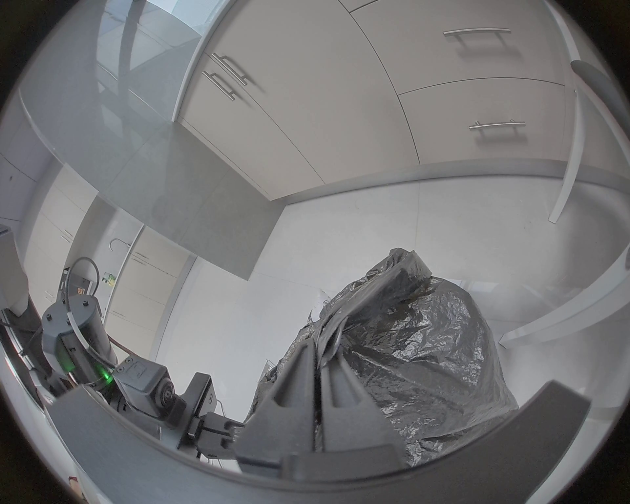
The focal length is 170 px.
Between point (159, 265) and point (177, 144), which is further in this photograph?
point (159, 265)

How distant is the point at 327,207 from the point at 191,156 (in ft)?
2.291

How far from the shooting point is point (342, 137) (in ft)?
1.501

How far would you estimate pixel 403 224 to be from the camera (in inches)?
19.93

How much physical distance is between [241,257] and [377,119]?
83.4 cm

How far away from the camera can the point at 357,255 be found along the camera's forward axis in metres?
0.556

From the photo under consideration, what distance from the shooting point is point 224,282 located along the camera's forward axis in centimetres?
106.0

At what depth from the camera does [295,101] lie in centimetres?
39.1

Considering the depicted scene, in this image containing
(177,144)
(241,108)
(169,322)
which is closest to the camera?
(241,108)

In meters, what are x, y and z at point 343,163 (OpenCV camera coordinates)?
(0.100, -0.311, 0.552)

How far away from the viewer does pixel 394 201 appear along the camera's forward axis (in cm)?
57.2

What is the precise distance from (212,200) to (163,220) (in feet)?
0.803

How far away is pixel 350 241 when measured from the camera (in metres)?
0.605

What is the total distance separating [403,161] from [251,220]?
0.765 m

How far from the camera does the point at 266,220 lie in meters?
0.955

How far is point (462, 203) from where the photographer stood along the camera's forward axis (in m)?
0.403

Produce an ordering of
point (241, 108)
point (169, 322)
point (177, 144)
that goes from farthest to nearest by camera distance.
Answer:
point (169, 322) → point (177, 144) → point (241, 108)

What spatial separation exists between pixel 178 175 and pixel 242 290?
2.153ft

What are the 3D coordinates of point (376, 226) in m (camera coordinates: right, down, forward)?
(0.215, -0.087, 0.568)

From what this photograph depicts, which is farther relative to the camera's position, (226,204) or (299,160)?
(226,204)

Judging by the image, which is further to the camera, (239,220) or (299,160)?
(239,220)

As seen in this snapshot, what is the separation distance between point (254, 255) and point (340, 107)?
0.789m

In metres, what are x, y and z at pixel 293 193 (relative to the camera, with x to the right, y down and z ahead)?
(-0.104, -0.290, 0.811)
